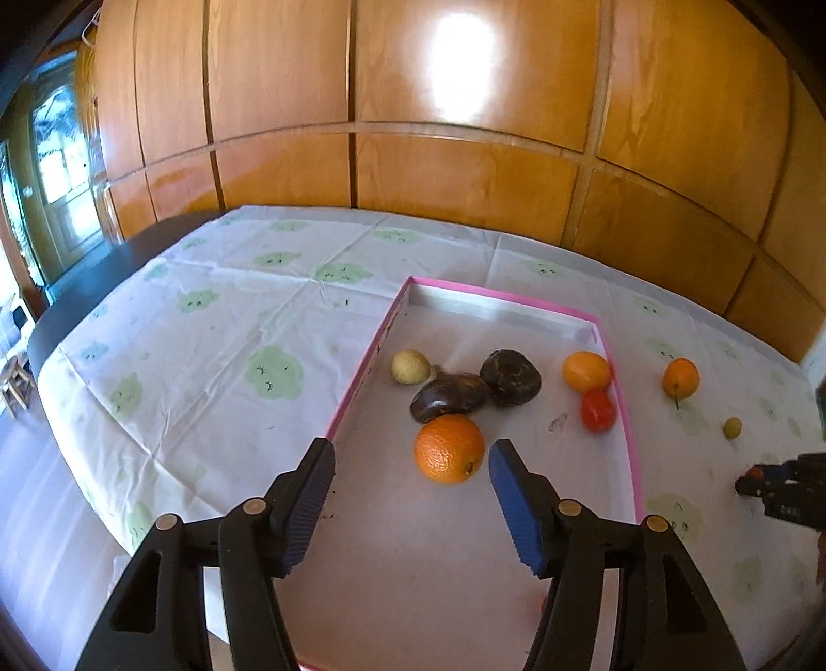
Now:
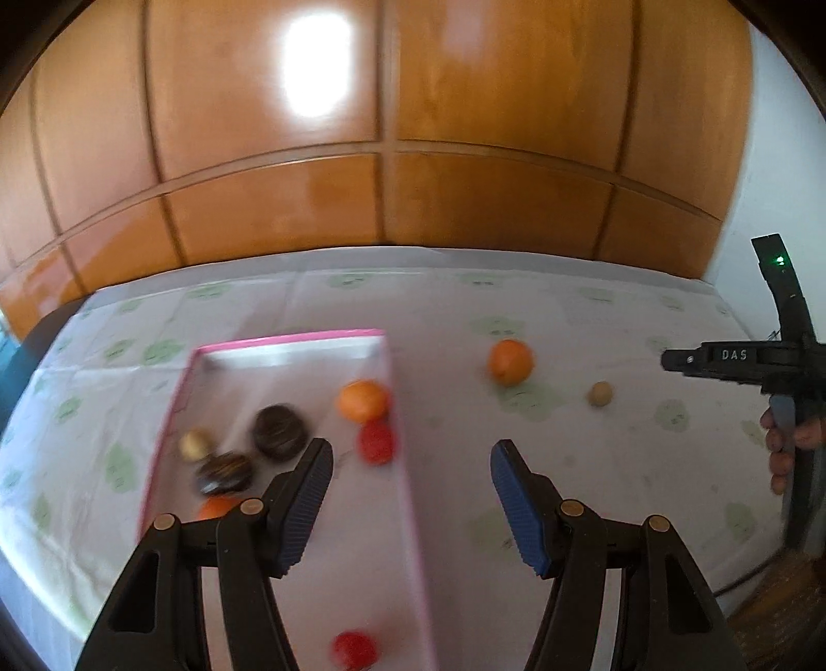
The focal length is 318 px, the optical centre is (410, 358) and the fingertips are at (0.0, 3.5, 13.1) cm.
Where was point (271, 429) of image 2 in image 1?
[508, 370]
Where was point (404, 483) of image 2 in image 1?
[624, 451]
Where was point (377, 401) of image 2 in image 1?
[603, 374]
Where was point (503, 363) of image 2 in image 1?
[679, 377]
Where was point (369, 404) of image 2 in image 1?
[596, 375]
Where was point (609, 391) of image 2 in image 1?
[739, 427]
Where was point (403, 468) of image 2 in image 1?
[625, 437]
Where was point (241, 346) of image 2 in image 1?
[461, 289]
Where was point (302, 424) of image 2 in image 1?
[539, 375]
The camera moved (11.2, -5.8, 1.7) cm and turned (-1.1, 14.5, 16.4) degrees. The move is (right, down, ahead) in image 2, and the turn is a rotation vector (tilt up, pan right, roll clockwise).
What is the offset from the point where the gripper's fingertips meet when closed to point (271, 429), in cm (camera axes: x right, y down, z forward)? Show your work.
Same point in image 1: (508, 370)
Lens distortion: too large to triangulate
Depth by eye ≈ 20.5 cm
Right of the camera ≈ -9.9 cm
Down from the camera ≈ 5.0 cm
From the fingertips = (right, down, depth) - fingertips = (-9.9, 5.0, 20.5) - (0.0, 3.5, 13.1) = (-9.9, 1.5, 7.4) cm
Would the fingertips close on that exact spot? no
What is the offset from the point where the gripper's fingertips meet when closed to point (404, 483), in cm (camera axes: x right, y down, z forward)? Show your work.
Same point in image 1: (624, 451)
Lens distortion: too large to triangulate
Depth by eye ≈ 19.0 cm
Right of the camera ≈ -0.4 cm
Down from the camera ≈ 7.9 cm
From the fingertips = (right, down, depth) - fingertips = (-0.4, 7.9, 19.0) - (0.0, 3.5, 13.1) = (-0.4, 4.4, 5.9) cm
Would the fingertips close on that exact spot? no
